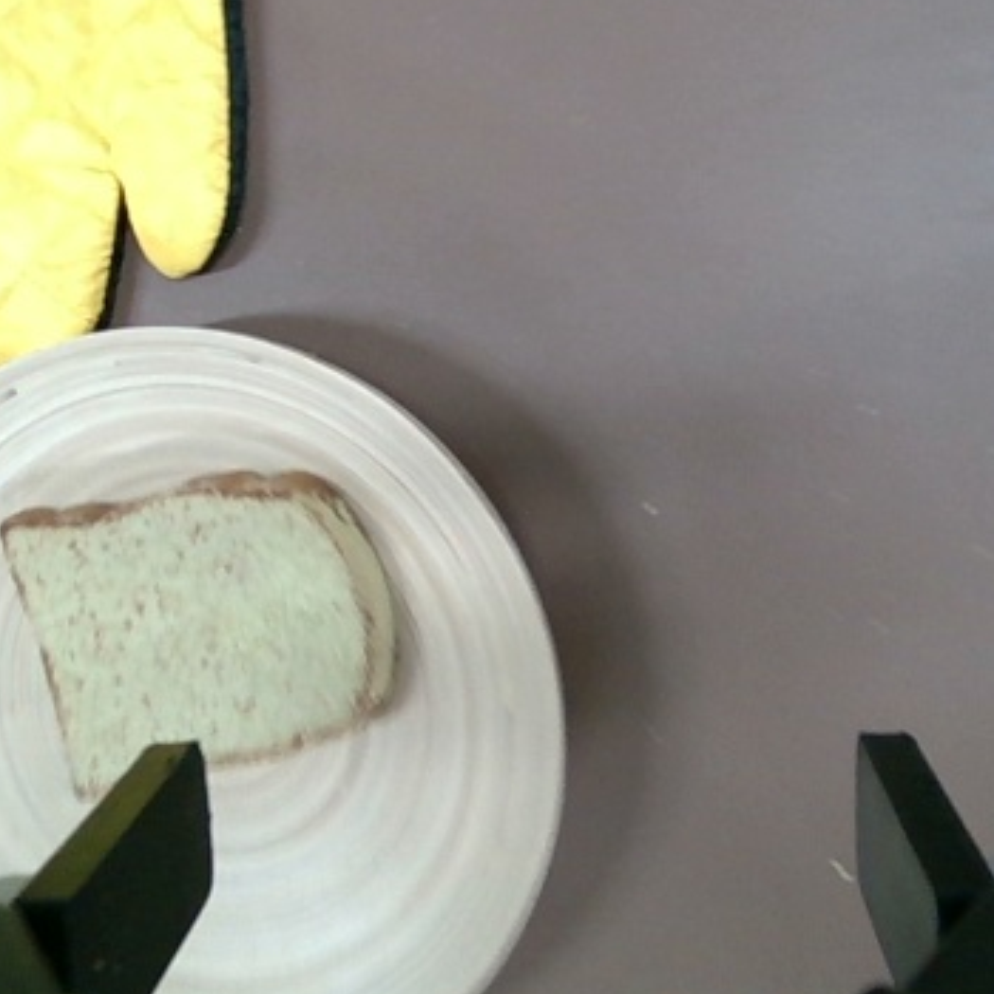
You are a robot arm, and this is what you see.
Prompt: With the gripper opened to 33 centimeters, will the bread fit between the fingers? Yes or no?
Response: Yes.

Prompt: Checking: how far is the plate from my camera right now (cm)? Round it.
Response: 42 centimeters.

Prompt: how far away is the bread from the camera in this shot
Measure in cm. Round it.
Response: 41 centimeters.

